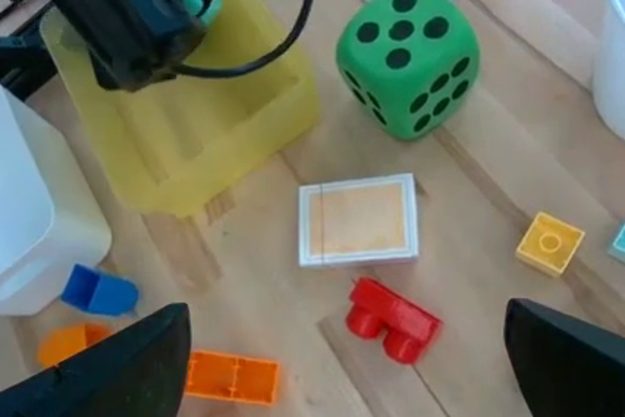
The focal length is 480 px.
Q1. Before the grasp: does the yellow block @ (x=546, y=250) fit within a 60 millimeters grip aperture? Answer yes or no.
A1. yes

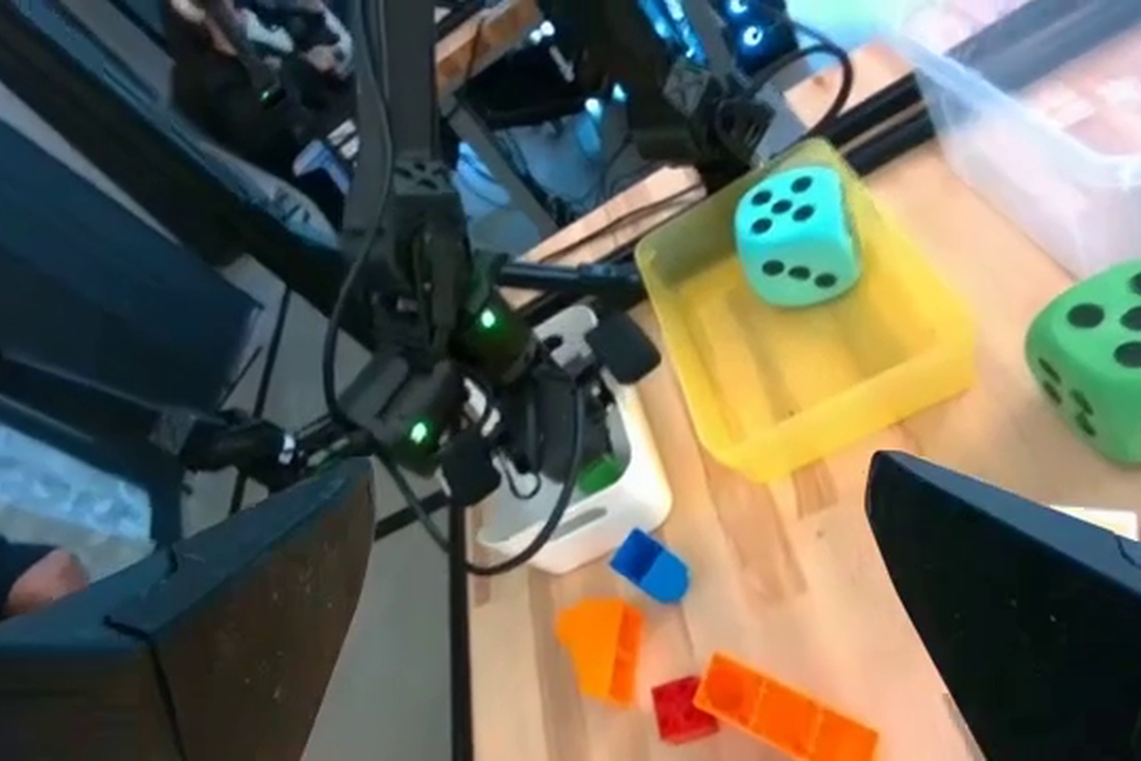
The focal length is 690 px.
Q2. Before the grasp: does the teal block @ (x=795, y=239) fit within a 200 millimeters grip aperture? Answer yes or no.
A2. yes

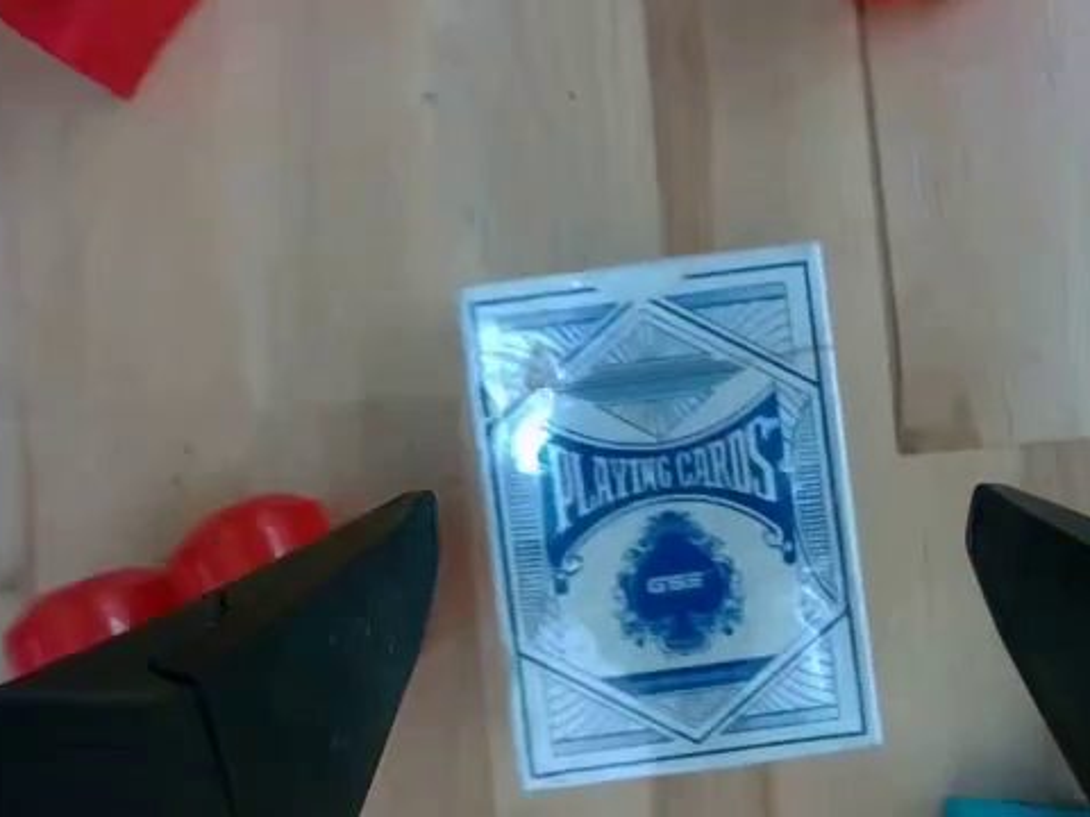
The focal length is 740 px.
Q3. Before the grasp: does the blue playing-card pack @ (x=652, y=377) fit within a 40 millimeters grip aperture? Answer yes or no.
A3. no

